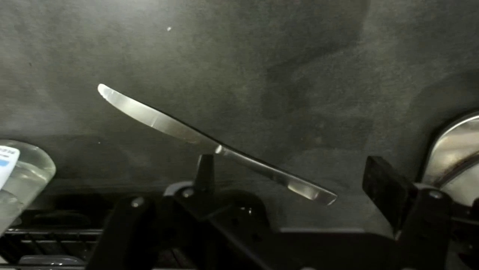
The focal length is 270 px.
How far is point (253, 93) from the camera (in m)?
0.198
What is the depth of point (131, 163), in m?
0.255
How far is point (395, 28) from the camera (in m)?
0.162
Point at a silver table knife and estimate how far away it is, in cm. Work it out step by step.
Position in the image: (180, 129)
Endpoints: (98, 92), (332, 202)
Apparent size = √((332 - 98)² + (202 - 92)²) = 259 px
Real size ≈ 22.2 cm
Distance = focal length × real size / apparent size = 270 × 22.2 / 259 = 23.1 cm
